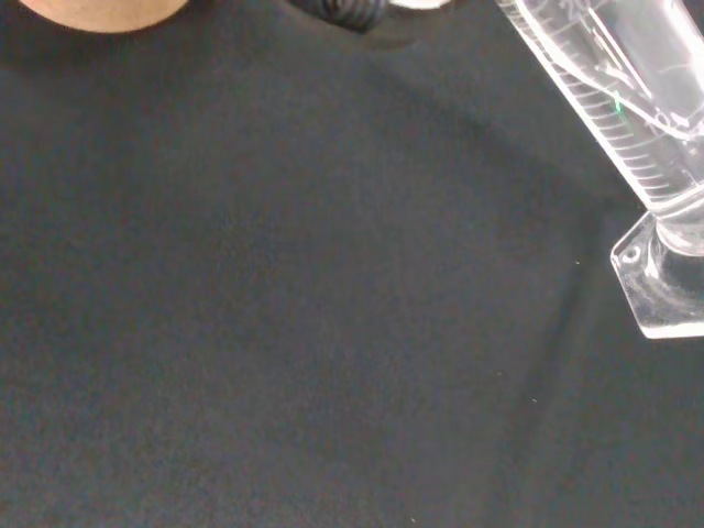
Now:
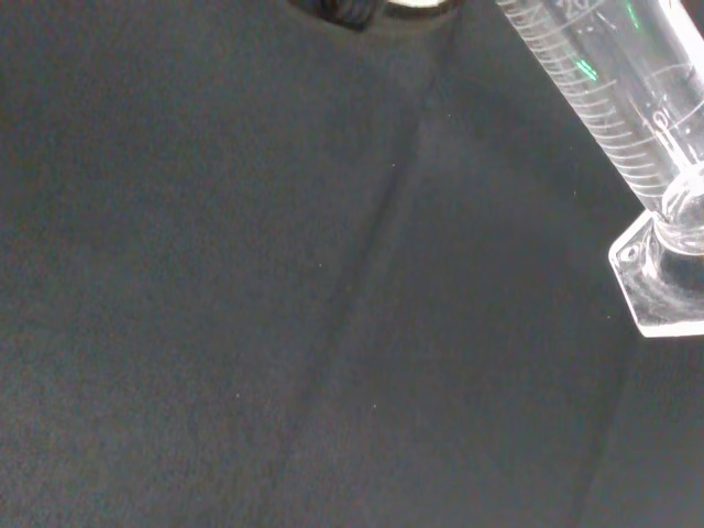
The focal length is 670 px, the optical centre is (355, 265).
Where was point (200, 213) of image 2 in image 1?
[372, 319]
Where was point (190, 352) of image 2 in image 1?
[365, 466]
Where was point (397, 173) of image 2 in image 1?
[581, 272]
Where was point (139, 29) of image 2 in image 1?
[314, 147]
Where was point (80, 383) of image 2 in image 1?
[256, 494]
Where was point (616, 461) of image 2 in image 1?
out of view
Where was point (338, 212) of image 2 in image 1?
[516, 316]
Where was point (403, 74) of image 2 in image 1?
[579, 169]
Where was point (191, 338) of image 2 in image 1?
[366, 450]
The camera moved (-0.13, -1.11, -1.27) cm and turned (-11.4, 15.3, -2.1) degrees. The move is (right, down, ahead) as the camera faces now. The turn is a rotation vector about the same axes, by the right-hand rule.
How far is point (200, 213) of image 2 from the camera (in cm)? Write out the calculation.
Same point in image 1: (372, 319)
Lens distortion: small
Corrected for the turn = (372, 319) rotated by (11.4, -15.3, 2.1) degrees = (189, 181)
Parallax in y = 181 - 213 = -32 px
Pixels from centre = 181 - 265 = -84 px
Depth = (focal length × move down - pixels from centre × move ahead) / parallax = (670 × (-1.11) - (-84) × (-1.27)) / (-32) = (-743.7 - 106.68) / (-32) = -850.38 / (-32) = 26.6 cm
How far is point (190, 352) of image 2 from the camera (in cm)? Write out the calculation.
Same point in image 1: (365, 466)
Lens distortion: small
Corrected for the turn = (365, 466) rotated by (11.4, -15.3, 2.1) degrees = (180, 328)
Parallax in y = 328 - 352 = -24 px
Pixels from centre = 328 - 265 = 63 px
Depth = (focal length × move down - pixels from centre × move ahead) / parallax = (670 × (-1.11) - 63 × (-1.27)) / (-24) = (-743.7 - (-80.01)) / (-24) = -663.69 / (-24) = 27.7 cm
